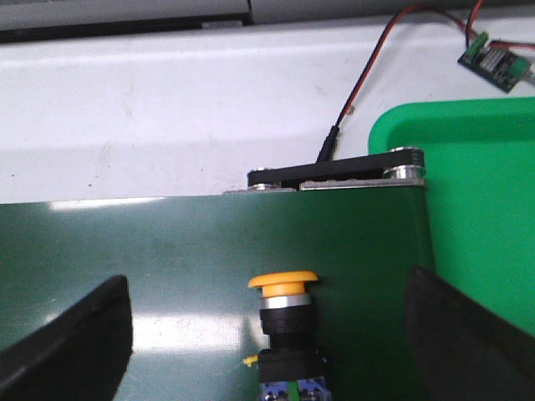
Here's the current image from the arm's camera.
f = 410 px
Prompt: Measure the small circuit board at x=502, y=67 for me, longest side. No need to be exact.
Response: 0.05 meters

Prompt: How wide is the small circuit board at x=502, y=67, for grasping purposes? No need to be exact.
Response: 0.03 meters

Prompt: Can you tell how far the small circuit board at x=502, y=67 is from the camera? No need to be exact.
Response: 0.34 meters

Prompt: How much distance separates the camera from the green tray at x=476, y=142? No need to be exact.
Response: 0.33 meters

